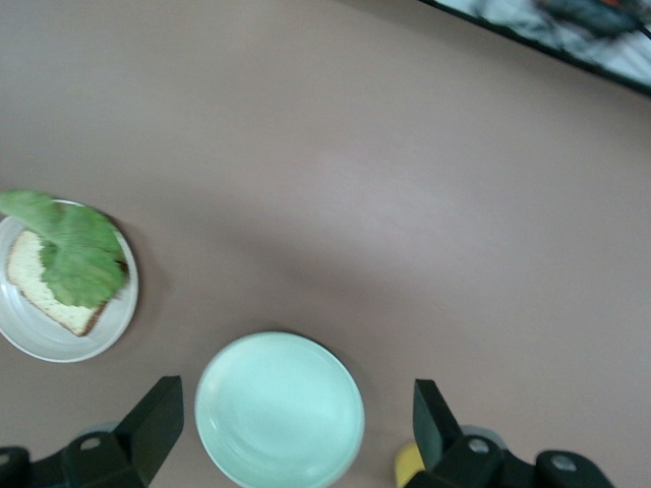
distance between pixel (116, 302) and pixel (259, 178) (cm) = 23.5
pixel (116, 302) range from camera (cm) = 48.3
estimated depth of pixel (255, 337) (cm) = 45.7
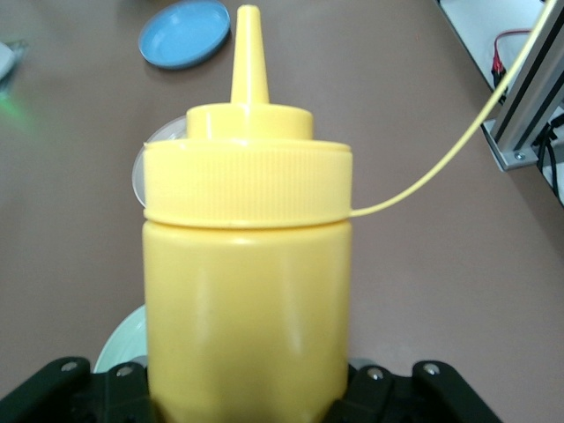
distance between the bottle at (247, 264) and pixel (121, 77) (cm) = 78.6
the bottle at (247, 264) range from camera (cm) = 7.4
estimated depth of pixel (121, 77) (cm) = 71.8
